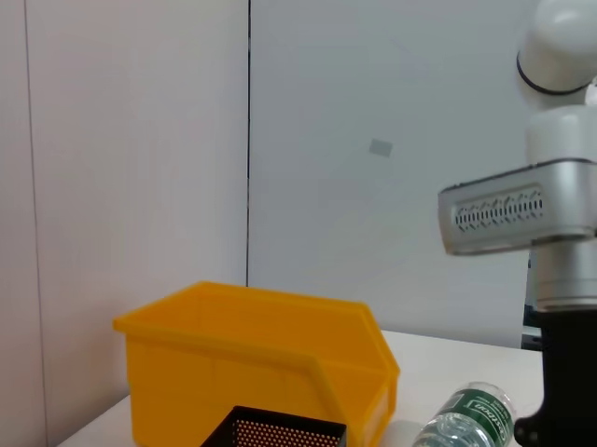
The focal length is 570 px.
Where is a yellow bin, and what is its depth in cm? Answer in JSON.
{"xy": [253, 364], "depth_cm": 43.5}
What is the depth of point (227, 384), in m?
0.450
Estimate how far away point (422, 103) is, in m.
0.770
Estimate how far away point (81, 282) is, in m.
0.545
